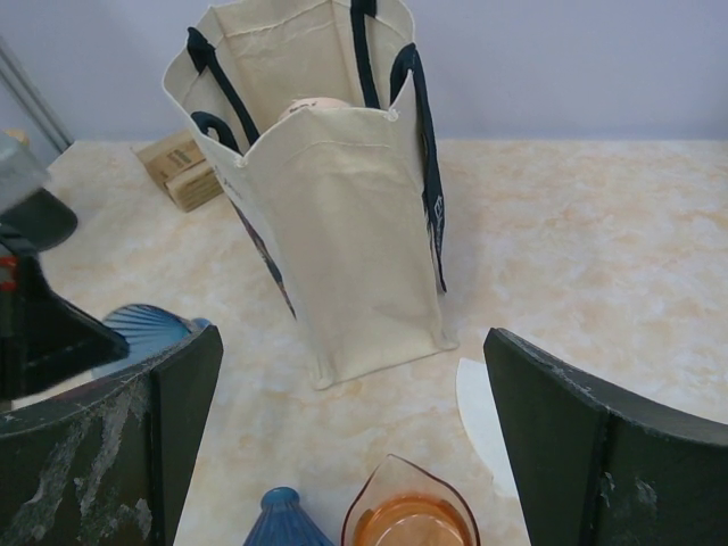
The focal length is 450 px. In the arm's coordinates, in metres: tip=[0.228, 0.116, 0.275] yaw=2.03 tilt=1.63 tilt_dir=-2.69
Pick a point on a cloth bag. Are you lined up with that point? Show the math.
Cloth bag: at (334, 190)
Where the gripper would land if lowered vertically: (396, 489)
Offset right in the image ≈ -0.028 m
Offset up in the image ≈ 0.187 m
Image right, in the arm's axes = (cos(yaw), sin(yaw)) = (cos(2.03), sin(2.03)) = (-0.443, 0.896)
Image up, in the arm's axes = (-sin(yaw), cos(yaw)) = (-0.896, -0.443)
Move = offset right × image right + offset up × image up = -0.028 × (-0.443, 0.896) + 0.187 × (-0.896, -0.443) = (-0.155, -0.108) m
Target = tip + move = (0.228, 0.116) + (-0.155, -0.108) = (0.073, 0.008) m
Distance to move = √((-0.155)² + (-0.108)²) = 0.189 m
Lined up (within 0.02 m)? 0.189 ≥ 0.02, so no
